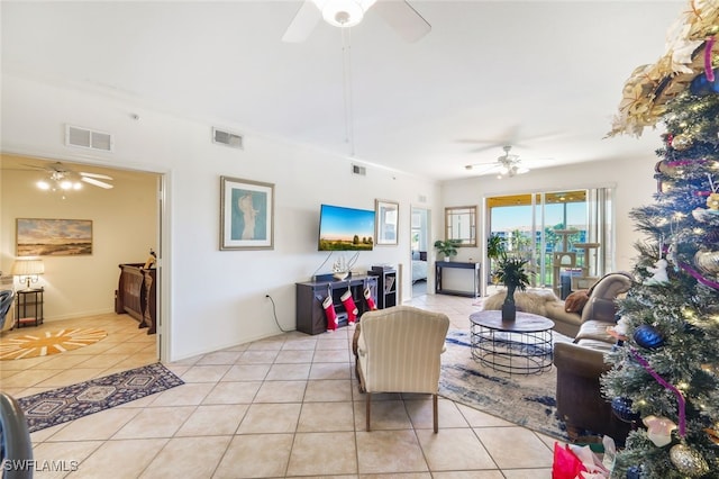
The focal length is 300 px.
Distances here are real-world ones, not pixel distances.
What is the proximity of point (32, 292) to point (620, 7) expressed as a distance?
7660mm

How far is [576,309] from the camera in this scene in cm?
388

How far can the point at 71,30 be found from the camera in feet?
6.75

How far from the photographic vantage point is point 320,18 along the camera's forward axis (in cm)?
180

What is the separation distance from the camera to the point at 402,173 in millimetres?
6449

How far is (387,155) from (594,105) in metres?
2.79

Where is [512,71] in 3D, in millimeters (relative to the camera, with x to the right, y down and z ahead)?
(1285, -1408, 2523)

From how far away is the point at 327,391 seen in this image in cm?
270

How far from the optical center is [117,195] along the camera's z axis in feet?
18.9

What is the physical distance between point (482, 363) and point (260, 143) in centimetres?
386

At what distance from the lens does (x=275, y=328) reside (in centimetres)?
429

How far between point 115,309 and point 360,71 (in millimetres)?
6129

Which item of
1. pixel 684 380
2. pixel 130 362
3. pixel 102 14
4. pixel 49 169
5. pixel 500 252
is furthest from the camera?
pixel 500 252

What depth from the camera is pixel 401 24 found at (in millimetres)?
1610

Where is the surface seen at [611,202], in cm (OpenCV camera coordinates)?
(465, -67, 555)

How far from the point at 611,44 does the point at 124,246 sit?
7.55 metres

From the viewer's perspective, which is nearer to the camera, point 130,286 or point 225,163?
point 225,163

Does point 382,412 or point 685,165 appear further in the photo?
point 382,412

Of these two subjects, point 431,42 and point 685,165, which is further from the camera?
point 431,42

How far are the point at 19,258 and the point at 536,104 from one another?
7488mm

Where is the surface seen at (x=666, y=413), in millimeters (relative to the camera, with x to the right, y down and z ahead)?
(1104, 624, 1082)

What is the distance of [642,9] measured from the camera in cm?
186

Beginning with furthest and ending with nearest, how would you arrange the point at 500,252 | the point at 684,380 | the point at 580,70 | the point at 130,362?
the point at 500,252 > the point at 130,362 > the point at 580,70 > the point at 684,380
